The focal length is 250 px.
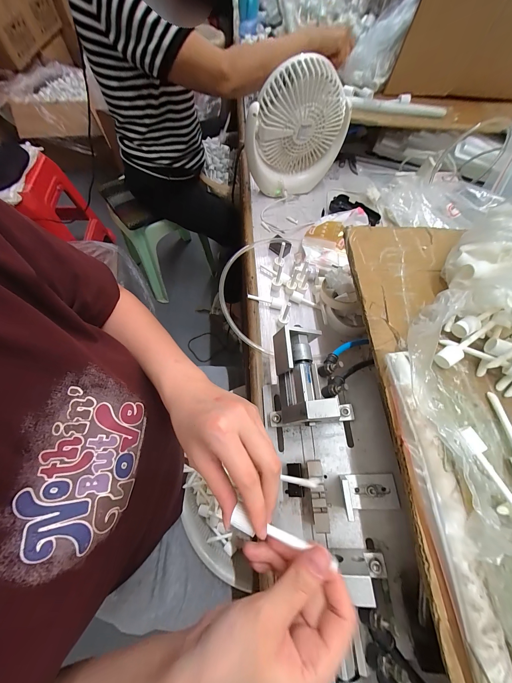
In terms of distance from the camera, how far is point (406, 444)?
0.744 ft

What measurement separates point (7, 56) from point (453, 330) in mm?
2661

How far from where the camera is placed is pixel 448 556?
0.636 feet

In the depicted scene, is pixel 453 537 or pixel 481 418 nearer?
pixel 453 537

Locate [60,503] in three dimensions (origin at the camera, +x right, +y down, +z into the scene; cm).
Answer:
(-14.2, 11.7, 18.0)

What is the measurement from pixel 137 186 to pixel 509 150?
0.958 meters

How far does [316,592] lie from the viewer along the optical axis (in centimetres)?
18.1

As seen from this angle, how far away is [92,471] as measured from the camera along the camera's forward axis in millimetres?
201

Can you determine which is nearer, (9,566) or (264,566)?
(9,566)

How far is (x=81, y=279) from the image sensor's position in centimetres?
24.4

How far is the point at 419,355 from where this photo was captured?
0.232 metres

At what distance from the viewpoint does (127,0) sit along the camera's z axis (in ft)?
1.318

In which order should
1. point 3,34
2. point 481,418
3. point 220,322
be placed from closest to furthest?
1. point 481,418
2. point 220,322
3. point 3,34

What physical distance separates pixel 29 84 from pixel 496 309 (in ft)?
7.849

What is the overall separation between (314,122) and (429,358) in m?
0.478

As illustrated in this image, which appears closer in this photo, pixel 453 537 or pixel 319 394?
pixel 453 537

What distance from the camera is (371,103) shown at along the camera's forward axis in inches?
20.30

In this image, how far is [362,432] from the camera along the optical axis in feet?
1.055

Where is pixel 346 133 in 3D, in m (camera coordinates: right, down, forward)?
(0.181, -0.418, 0.500)

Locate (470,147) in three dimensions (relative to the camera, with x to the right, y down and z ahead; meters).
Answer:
(0.495, -0.448, 0.573)

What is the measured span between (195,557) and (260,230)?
25.03 inches

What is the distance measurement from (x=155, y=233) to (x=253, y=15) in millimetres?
932

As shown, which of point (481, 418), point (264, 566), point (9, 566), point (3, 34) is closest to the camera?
point (9, 566)
